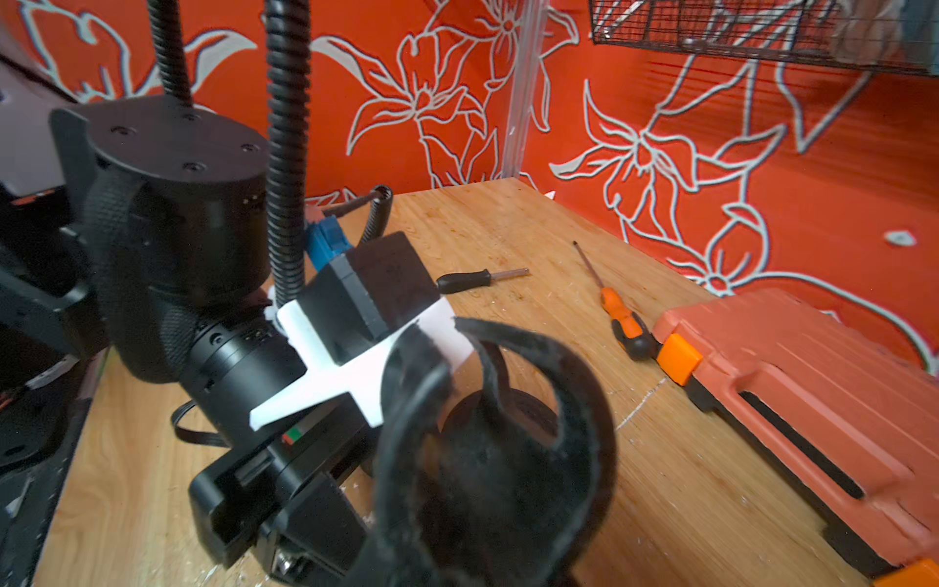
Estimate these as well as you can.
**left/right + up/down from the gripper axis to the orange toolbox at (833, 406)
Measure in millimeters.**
right 298 millimeters / down 110 millimeters

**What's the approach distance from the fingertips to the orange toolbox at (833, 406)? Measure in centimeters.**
13.5 centimeters

